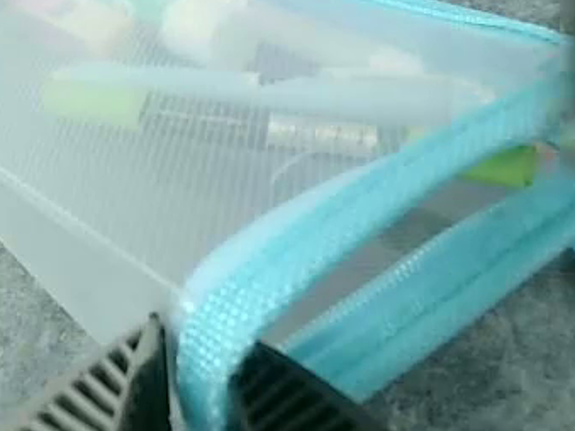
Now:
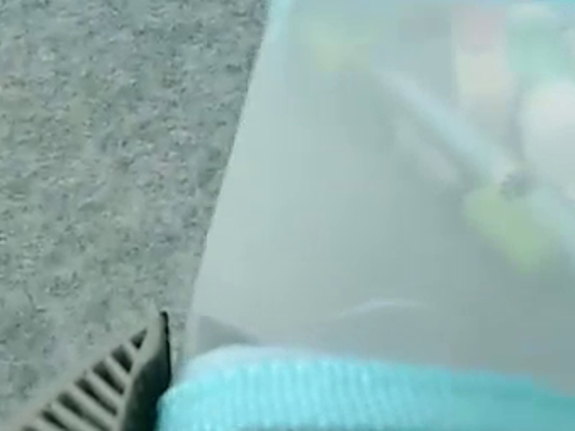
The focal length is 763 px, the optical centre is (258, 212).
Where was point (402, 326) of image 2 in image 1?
hidden
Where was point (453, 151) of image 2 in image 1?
[232, 105]
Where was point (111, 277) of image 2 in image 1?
out of view
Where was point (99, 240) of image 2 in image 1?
out of view
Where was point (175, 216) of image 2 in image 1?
out of view
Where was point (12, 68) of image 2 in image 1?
out of view
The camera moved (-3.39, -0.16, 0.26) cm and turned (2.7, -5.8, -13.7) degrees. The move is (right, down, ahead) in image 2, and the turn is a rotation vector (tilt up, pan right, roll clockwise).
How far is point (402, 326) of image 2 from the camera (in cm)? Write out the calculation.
In image 1: hidden, so can't triangulate
Depth ~ 18.5 cm
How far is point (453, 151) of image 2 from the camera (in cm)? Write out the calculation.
In image 1: (232, 105)
Lens distortion: small
With the camera's turn undone = (232, 105) rotated by (-2.7, 5.8, 13.7) degrees = (330, 147)
Parallax in x = 330 - 453 = -123 px
Pixels from centre = 330 - 258 = 72 px
Depth = (focal length * move right - pixels from centre * move ahead) / parallax = (763 * (-3.39) - 72 * 0.26) / (-123) = (-2586.57 - 18.72) / (-123) = -2605.29 / (-123) = 21.2 cm
